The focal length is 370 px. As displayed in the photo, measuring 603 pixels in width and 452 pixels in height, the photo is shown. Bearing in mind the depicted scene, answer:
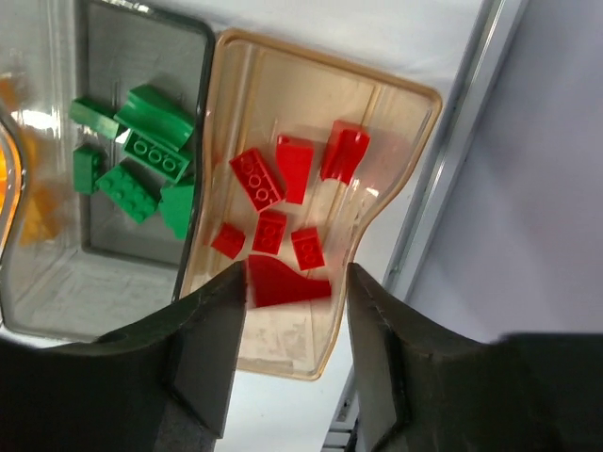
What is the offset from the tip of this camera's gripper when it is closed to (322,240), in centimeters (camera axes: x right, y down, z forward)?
(1.4, -0.8, 8.2)

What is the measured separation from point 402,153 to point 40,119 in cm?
19.3

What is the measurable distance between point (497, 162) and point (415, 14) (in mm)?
95

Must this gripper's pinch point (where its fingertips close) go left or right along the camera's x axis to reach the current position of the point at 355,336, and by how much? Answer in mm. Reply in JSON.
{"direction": "right", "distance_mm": 20}

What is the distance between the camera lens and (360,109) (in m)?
0.193

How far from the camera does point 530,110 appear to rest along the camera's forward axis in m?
0.190

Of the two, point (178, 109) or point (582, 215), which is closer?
point (582, 215)

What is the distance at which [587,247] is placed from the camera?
0.148 metres

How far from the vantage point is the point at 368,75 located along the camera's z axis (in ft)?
0.605

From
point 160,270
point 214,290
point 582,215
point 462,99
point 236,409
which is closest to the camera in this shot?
point 214,290

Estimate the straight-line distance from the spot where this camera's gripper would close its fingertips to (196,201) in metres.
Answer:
0.079

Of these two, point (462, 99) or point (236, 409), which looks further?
point (236, 409)

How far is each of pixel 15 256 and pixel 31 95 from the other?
0.081 m

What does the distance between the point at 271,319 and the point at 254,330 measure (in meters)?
0.014

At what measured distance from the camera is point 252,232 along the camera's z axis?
0.741ft

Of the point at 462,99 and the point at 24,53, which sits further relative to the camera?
the point at 462,99

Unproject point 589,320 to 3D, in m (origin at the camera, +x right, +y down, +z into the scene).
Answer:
(0.110, 0.038, 0.143)

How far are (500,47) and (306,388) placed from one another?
0.278 meters

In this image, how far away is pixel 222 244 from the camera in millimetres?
219

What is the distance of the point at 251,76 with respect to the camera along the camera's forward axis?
183 mm

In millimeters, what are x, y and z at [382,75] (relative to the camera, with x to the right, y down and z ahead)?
(37, -74, 185)

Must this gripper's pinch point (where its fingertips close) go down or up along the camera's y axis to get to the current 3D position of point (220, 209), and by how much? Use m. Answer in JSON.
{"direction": "up", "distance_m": 0.027}

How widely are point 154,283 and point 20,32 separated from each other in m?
0.147

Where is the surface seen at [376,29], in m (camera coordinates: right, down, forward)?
(0.032, -0.092, 0.174)

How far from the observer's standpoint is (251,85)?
18.5cm

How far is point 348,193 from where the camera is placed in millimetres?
216

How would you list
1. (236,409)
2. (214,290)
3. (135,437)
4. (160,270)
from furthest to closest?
(236,409)
(160,270)
(214,290)
(135,437)
